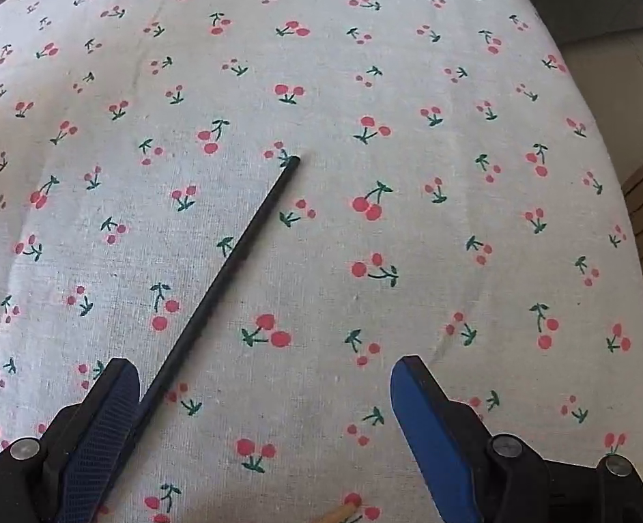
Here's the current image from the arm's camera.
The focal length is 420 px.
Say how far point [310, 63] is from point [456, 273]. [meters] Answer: It comes to 0.119 meters.
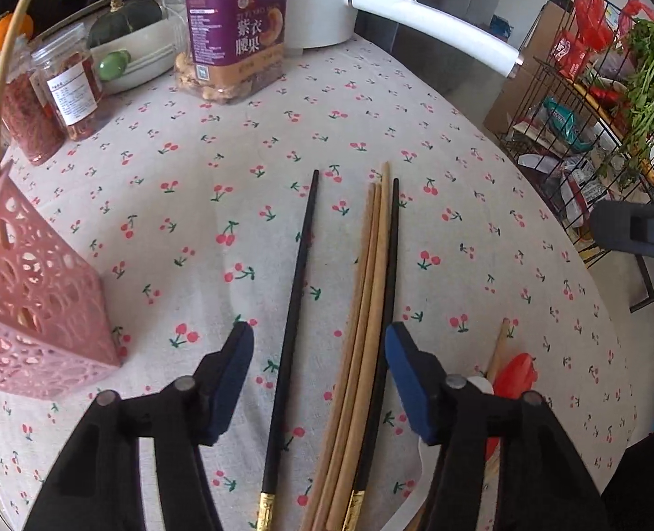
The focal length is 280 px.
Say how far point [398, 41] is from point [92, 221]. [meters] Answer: It comes to 0.535 meters.
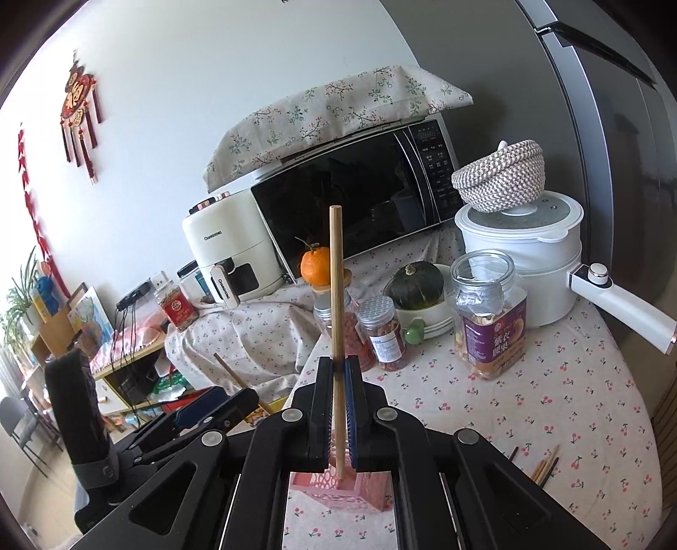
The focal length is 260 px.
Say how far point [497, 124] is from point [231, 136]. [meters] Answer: It comes to 0.621 meters.
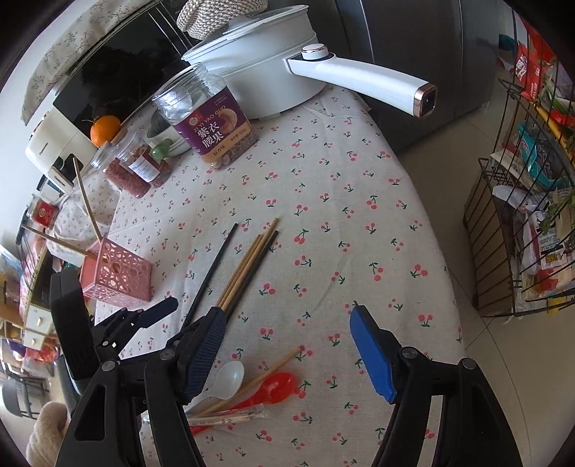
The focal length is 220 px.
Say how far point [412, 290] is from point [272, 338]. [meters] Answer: It comes to 0.137 meters.
